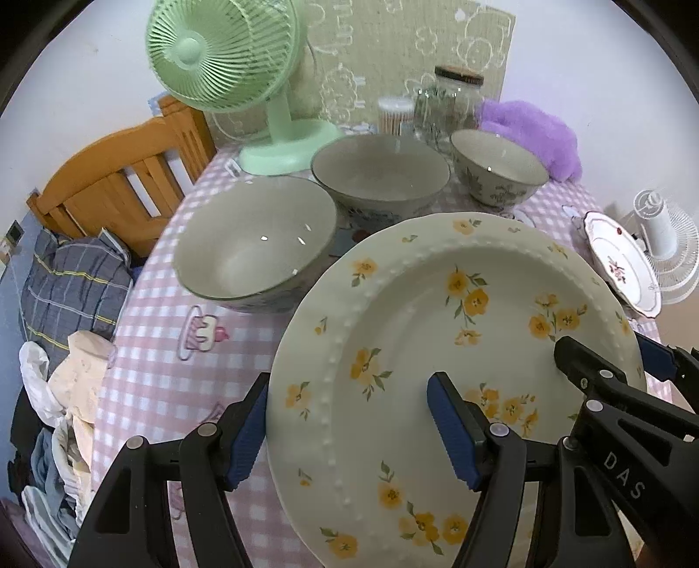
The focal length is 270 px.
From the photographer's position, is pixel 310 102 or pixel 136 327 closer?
pixel 136 327

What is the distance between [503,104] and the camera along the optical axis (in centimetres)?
30.7

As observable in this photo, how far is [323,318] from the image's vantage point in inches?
4.44

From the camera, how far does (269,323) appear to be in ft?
0.710

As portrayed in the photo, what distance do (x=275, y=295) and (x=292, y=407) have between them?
3.11 inches

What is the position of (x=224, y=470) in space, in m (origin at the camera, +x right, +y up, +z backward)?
(-0.037, -0.048, -0.060)

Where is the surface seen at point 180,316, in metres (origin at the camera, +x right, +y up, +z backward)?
(-0.166, -0.011, -0.221)

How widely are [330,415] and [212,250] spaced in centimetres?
17.1

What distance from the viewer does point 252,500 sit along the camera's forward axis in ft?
0.479

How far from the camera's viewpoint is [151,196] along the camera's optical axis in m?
0.506

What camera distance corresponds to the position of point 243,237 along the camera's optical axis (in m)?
0.217

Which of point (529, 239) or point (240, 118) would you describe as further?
point (240, 118)

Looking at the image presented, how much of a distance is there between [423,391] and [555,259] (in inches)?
4.15

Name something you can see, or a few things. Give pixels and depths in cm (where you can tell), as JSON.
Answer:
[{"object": "wooden chair", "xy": [118, 184]}, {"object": "green fan", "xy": [227, 57]}, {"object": "cotton swab box", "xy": [396, 116], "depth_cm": 30.8}]

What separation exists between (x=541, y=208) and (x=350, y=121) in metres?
0.354

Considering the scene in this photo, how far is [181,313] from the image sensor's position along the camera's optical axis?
8.78 inches

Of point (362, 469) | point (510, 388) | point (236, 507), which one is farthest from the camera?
point (236, 507)

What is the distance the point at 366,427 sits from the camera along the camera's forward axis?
10.7cm
